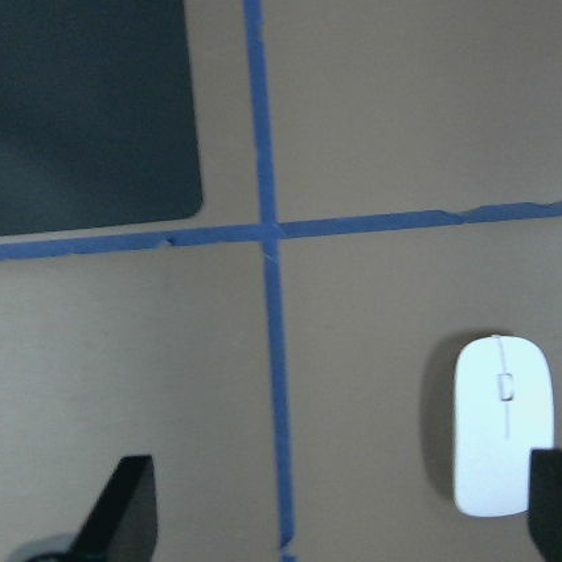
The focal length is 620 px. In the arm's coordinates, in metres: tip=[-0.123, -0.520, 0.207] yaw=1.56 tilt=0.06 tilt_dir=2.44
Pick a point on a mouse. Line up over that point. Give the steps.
Mouse: at (503, 376)
Spot straight below the gripper: (299, 318)
Error right in the picture ≈ 0.120 m
Error up in the picture ≈ -0.037 m
Picture right, in the arm's axes = (cos(yaw), sin(yaw)) = (cos(1.56), sin(1.56)) = (0.011, 1.000)
Picture up, in the arm's axes = (-sin(yaw), cos(yaw)) = (-1.000, 0.011)
Move = error right * picture right + error up * picture up = 0.120 * (0.011, 1.000) + (-0.037) * (-1.000, 0.011) = (0.038, 0.120) m
New position = tip + move = (-0.123, -0.520) + (0.038, 0.120) = (-0.085, -0.400) m
Distance to move = sqrt(0.038^2 + 0.120^2) = 0.126 m
Lined up to begin with (within 0.02 m)? 0.126 >= 0.02, so no
